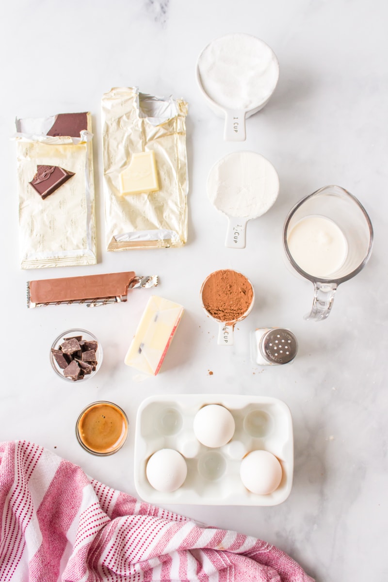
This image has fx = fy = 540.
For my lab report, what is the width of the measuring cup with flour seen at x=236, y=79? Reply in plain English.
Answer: My estimate is 0.083 meters.
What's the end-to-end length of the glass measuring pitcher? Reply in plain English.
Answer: I make the glass measuring pitcher about 0.144 meters.
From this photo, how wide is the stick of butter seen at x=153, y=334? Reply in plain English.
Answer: Probably around 0.038 meters.
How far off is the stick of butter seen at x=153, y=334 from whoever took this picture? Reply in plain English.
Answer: About 0.574 meters.
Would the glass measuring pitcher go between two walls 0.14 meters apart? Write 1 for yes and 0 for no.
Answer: 1
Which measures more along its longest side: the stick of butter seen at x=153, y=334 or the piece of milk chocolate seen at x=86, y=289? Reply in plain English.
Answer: the piece of milk chocolate
